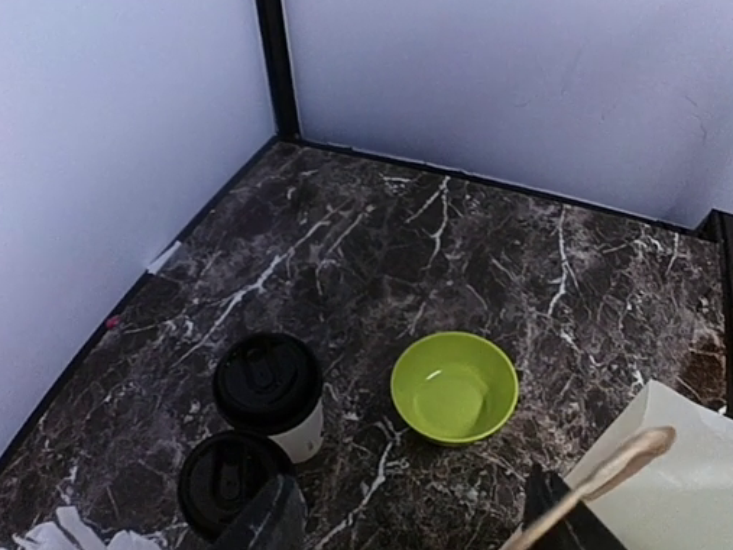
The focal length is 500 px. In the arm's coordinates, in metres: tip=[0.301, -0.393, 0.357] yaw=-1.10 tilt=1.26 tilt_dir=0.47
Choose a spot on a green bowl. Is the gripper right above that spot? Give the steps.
Green bowl: at (453, 387)
Where the gripper would land: below the image
Gap right in the image ≈ 0.036 m
Gap up in the image ≈ 0.215 m
Image right, in the arm's axes = (cos(yaw), sin(yaw)) = (cos(-1.10), sin(-1.10)) = (0.454, -0.891)
Image up, in the arm's axes = (-sin(yaw), cos(yaw)) = (0.891, 0.454)
Move = gap right × image right + gap up × image up = 0.036 × (0.454, -0.891) + 0.215 × (0.891, 0.454) = (0.208, 0.066) m
Goal = tip + move = (0.301, -0.393) + (0.208, 0.066) = (0.509, -0.327) m
Length of the move = √(0.208² + 0.066²) = 0.218 m
Lined up (within 0.02 m)? 0.218 ≥ 0.02, so no
